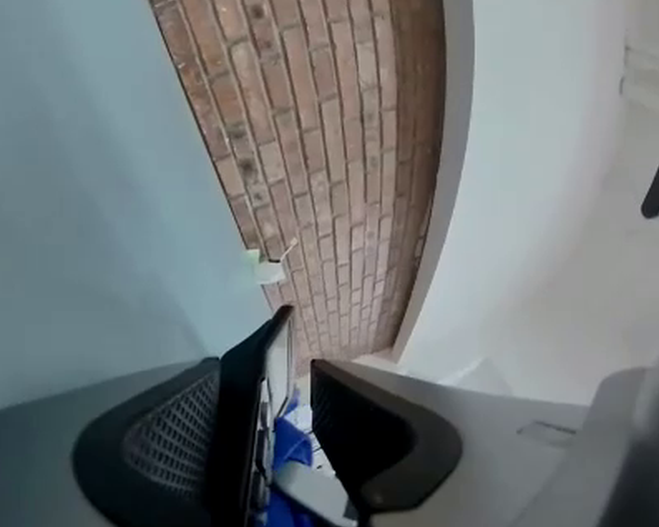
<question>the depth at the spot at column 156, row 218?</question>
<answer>7.4 in</answer>
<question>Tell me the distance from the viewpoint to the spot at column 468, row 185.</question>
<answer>30.0 in</answer>
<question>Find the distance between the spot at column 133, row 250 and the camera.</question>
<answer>5.5 in</answer>
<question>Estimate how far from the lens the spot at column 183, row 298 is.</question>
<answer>8.3 in</answer>
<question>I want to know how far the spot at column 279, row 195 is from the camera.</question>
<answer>27.2 in</answer>
